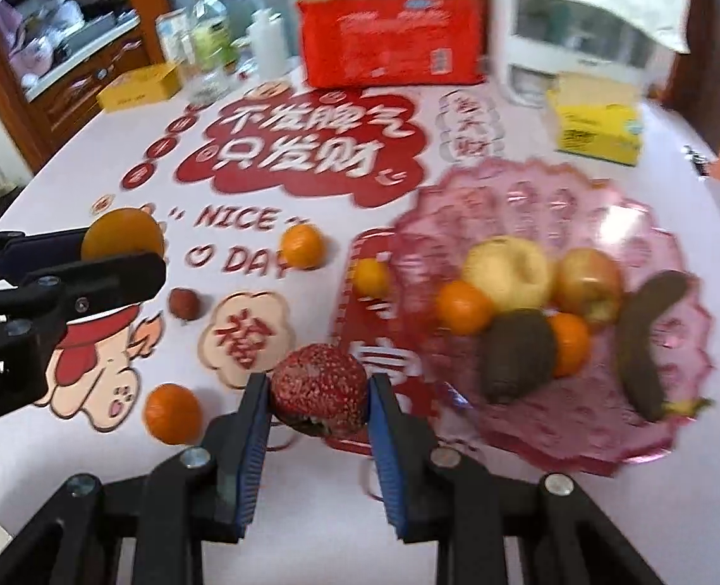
* **estimated depth of the pink plate at x=537, y=201:** 32.7 cm.
* **depth to the table at x=481, y=506:** 6.5 cm.
* **the small dull-red fruit at x=184, y=304 vs the blackened banana at x=645, y=342 depth delta:** 9.1 cm.
* **the bottle at x=208, y=37 camera depth:** 55.5 cm.
* **depth of the red fruit at x=318, y=386:** 10.8 cm.
* **camera depth of the yellow box at x=598, y=129:** 39.6 cm.
* **camera range to the spot at x=88, y=83:** 117.4 cm.
